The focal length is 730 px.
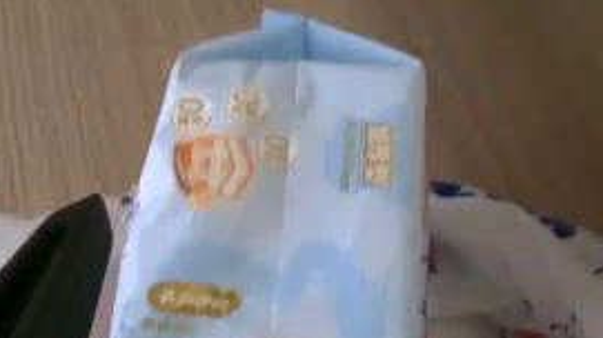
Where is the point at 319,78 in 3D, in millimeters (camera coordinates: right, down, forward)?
(5, -22, 183)

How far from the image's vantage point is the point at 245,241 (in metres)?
0.16

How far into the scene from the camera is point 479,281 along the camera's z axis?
255mm

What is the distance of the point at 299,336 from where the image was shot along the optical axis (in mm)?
151

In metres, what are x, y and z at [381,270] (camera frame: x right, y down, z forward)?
(0.018, 0.023, 0.159)

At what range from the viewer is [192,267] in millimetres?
160

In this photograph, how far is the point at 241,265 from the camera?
16.0 centimetres

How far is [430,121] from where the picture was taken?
0.30m

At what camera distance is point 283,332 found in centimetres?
15.2

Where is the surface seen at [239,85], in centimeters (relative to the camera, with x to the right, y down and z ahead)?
(-1.5, -2.0, 18.0)

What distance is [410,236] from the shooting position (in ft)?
0.54

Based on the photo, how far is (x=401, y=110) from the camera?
179 millimetres

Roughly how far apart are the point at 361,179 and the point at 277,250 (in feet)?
0.09
